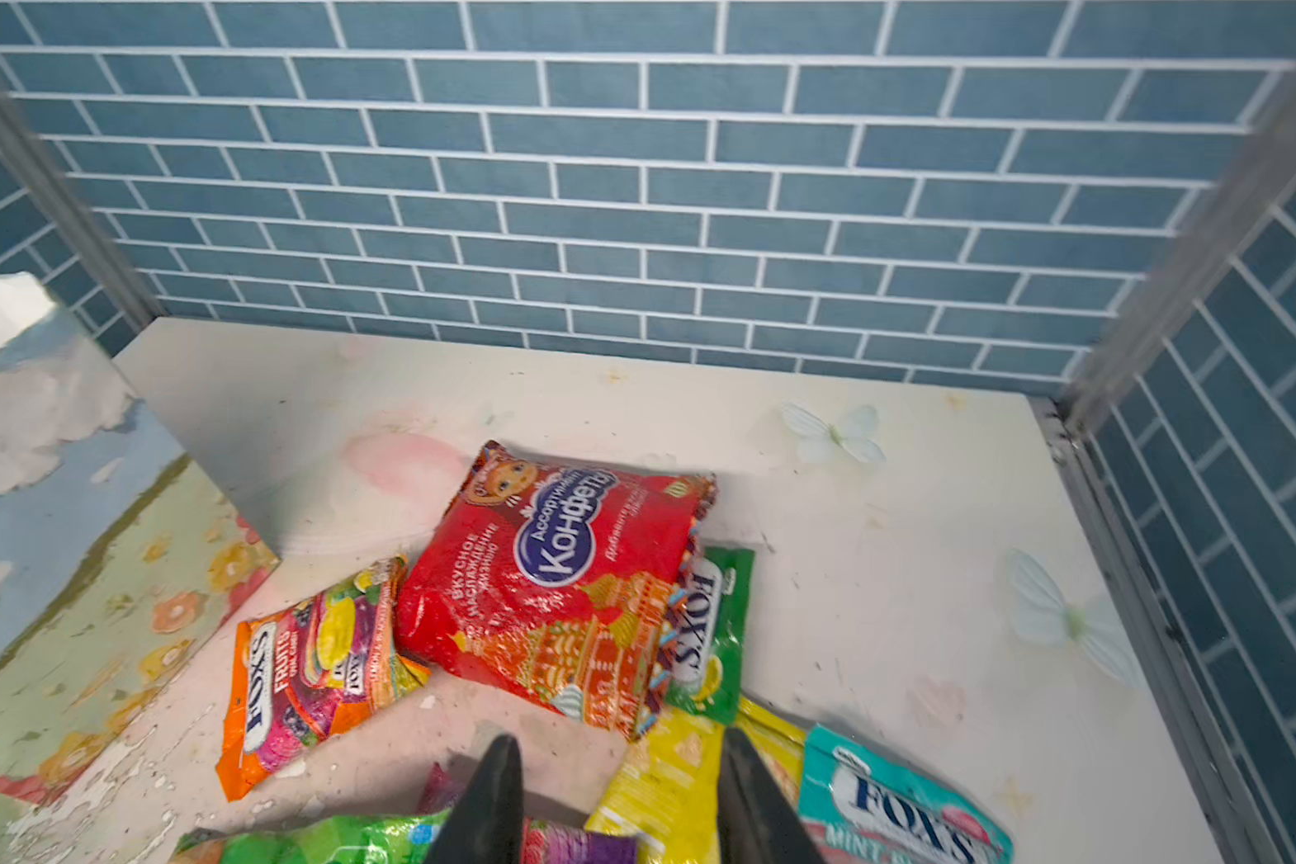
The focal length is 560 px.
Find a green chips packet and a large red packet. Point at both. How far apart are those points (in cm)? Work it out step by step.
Green chips packet: pixel (709, 652), depth ≈ 41.6 cm
Large red packet: pixel (544, 576), depth ≈ 41.4 cm
Offset across the image ≈ 13.4 cm
Depth offset = 41.6 - 41.4 = 0.2 cm
Straight-line distance = √(offset across the image² + depth offset²) = √(13.4² + 0.2²) = 13.4 cm
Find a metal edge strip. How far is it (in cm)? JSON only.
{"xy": [44, 177], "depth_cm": 65.8}
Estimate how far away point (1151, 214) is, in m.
0.471
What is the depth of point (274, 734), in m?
0.393
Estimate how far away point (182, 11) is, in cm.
51.7
